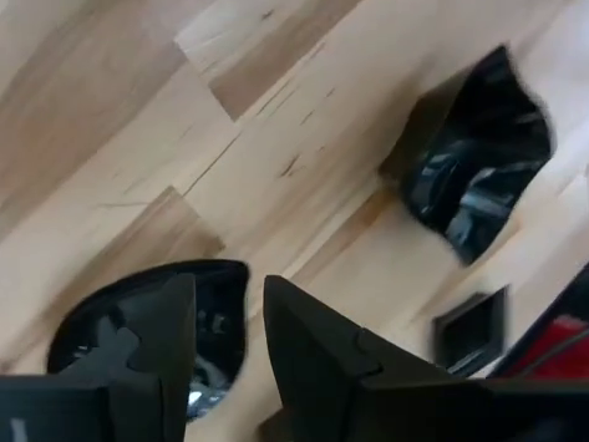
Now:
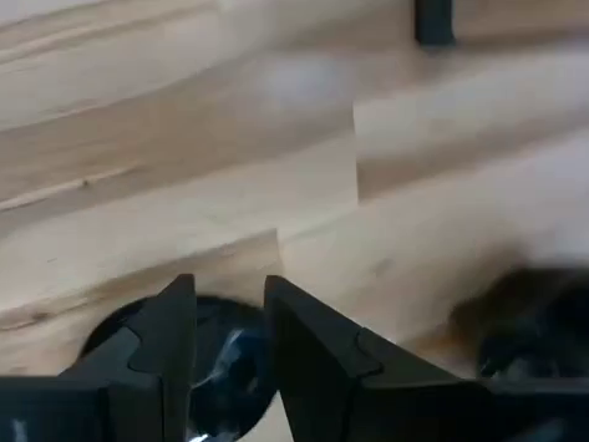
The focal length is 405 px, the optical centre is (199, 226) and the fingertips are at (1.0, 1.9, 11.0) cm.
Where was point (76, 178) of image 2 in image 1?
out of view
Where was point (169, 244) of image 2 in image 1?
[79, 250]
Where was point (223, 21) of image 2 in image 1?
[5, 26]
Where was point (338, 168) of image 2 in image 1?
[195, 102]
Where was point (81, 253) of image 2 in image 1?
[5, 298]
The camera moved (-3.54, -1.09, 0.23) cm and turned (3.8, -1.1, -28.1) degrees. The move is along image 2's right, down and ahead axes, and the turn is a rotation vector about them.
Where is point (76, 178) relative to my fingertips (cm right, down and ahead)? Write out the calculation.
Match in image 1: out of view, so can't triangulate
Depth: about 14.9 cm
Right of the camera = (x - centre x) * depth / focal length = (76 - 199) * 14.9 / 405 = -4.5 cm
Down from the camera = (y - centre y) * depth / focal length = (178 - 226) * 14.9 / 405 = -1.8 cm
Offset = (right, down, depth) - fingertips = (-4.5, -1.8, 14.9) - (1.0, 1.9, 11.0) = (-5.5, -3.7, 3.9) cm
Between the fingers? no
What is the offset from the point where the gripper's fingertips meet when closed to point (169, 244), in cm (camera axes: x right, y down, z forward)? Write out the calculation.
Match in image 1: (79, 250)
Lens distortion: small
Corrected for the turn = (79, 250) rotated by (-3.8, 1.1, 28.1) degrees = (83, 218)
Shift in x = 83 - 169 = -86 px
Pixels from centre = 83 - 199 = -116 px
Depth = (focal length * move right - pixels from centre * move ahead) / shift = (405 * (-3.54) - (-116) * 0.23) / (-86) = (-1433.7 - (-26.68)) / (-86) = -1407.02 / (-86) = 16.4 cm
Right of the camera = (x - centre x) * depth / focal length = (169 - 199) * 16.4 / 405 = -1.2 cm
Down from the camera = (y - centre y) * depth / focal length = (244 - 226) * 16.4 / 405 = 0.7 cm
Offset = (right, down, depth) - fingertips = (-1.2, 0.7, 16.4) - (1.0, 1.9, 11.0) = (-2.2, -1.2, 5.4) cm
Between the fingers? no
